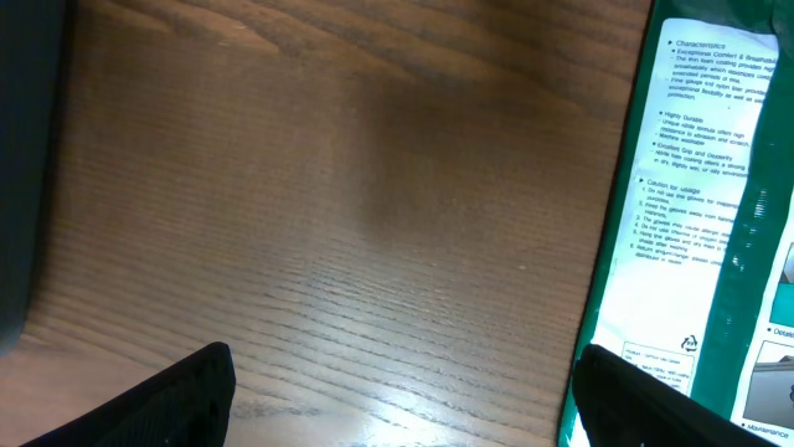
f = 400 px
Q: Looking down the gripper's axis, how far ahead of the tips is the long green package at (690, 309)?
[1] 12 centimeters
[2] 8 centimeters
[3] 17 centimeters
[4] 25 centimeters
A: [2]
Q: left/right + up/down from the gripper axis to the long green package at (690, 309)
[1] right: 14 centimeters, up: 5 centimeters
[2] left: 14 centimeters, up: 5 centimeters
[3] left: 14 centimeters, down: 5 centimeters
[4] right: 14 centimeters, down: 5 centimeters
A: [4]
